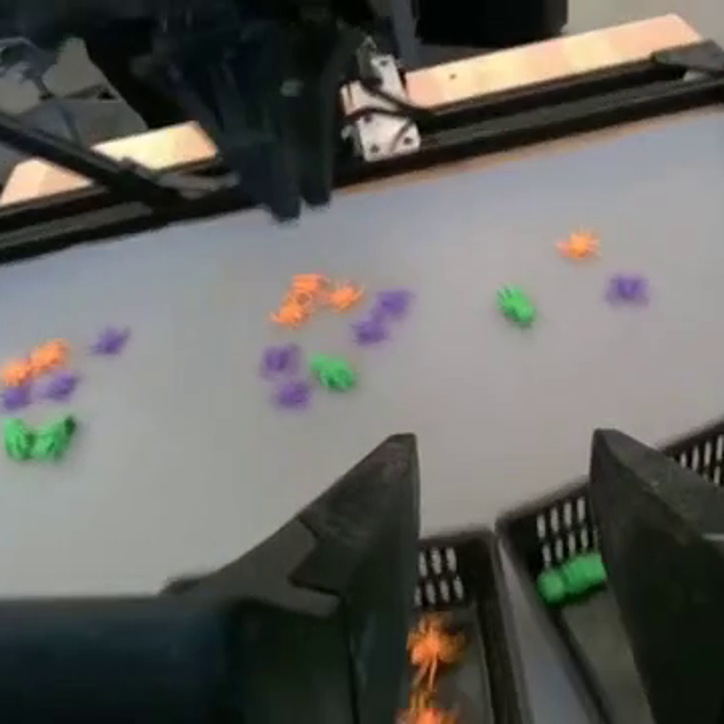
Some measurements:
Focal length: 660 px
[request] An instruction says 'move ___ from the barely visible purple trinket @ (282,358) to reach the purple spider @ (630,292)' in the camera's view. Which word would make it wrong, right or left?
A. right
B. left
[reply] B
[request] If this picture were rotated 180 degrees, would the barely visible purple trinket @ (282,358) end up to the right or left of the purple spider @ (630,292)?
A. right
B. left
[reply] A
